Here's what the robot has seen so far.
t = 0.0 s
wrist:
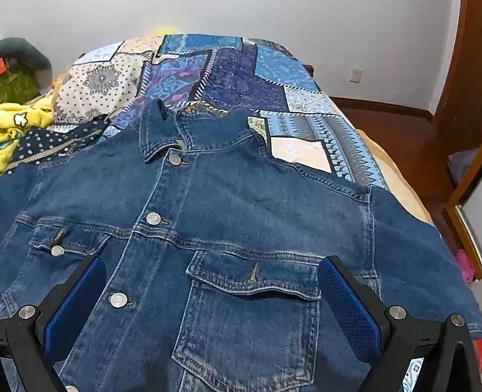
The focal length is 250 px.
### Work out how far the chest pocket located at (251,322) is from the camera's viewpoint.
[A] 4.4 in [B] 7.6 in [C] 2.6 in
[B] 7.6 in

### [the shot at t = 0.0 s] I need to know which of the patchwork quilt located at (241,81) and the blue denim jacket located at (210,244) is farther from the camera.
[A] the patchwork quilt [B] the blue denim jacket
[A] the patchwork quilt

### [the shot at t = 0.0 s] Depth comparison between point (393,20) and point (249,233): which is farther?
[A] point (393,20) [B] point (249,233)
[A] point (393,20)

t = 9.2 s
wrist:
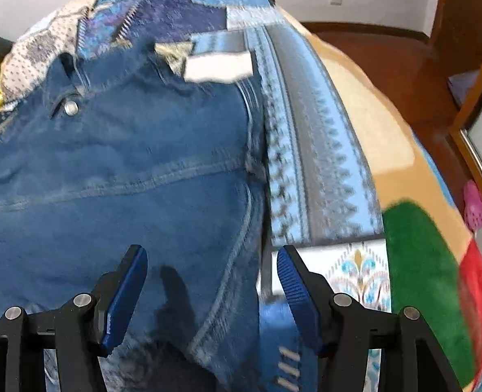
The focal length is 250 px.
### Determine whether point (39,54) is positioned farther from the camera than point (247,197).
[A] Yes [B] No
[A] Yes

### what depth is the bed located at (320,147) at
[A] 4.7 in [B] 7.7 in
[B] 7.7 in

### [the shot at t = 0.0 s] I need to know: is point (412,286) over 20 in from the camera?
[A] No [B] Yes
[A] No

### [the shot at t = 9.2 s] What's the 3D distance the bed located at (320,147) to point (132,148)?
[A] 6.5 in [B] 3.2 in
[A] 6.5 in

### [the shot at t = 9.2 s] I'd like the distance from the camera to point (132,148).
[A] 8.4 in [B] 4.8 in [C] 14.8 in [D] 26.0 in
[A] 8.4 in

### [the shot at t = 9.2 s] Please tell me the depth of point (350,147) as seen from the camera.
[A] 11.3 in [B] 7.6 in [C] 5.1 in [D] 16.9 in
[B] 7.6 in

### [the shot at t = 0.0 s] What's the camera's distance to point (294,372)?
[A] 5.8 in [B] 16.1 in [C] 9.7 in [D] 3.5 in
[A] 5.8 in

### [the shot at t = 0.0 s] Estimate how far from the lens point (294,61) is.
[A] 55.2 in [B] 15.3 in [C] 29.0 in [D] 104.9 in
[C] 29.0 in

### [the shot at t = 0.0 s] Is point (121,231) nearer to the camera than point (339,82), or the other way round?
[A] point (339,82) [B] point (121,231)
[B] point (121,231)

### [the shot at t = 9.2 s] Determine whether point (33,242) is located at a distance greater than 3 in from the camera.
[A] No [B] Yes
[B] Yes

